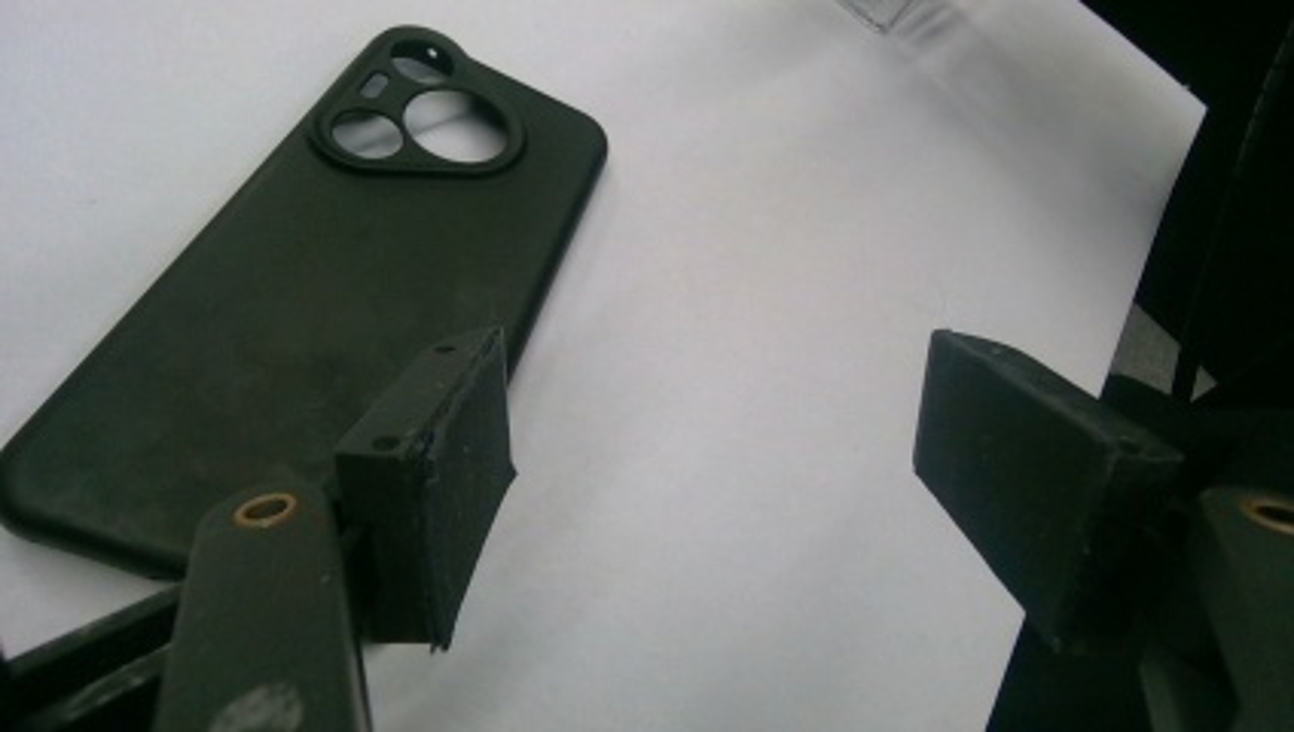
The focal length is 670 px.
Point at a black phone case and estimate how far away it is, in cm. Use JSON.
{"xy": [361, 257], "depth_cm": 15.9}
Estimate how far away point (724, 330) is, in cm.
20.5
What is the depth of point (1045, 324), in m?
0.27
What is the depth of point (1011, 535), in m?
0.08
